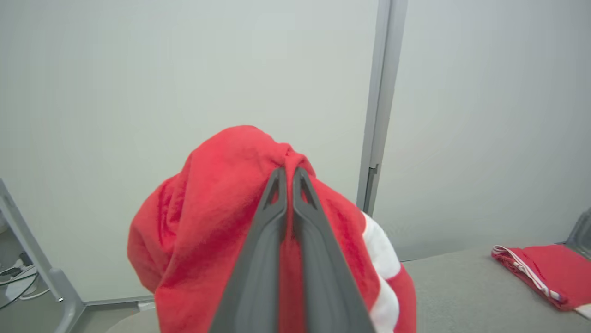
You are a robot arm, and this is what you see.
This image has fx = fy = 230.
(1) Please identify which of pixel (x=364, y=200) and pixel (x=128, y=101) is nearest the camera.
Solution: pixel (x=128, y=101)
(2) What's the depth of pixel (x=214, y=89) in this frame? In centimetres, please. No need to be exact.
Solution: 53
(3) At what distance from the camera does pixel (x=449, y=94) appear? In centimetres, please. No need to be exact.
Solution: 62
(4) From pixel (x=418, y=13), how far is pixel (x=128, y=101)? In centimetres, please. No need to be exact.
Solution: 72
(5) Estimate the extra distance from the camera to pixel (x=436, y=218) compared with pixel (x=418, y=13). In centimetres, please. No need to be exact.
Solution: 27
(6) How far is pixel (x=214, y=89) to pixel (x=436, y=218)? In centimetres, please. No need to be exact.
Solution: 83
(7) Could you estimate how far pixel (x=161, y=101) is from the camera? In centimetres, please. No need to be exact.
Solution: 52
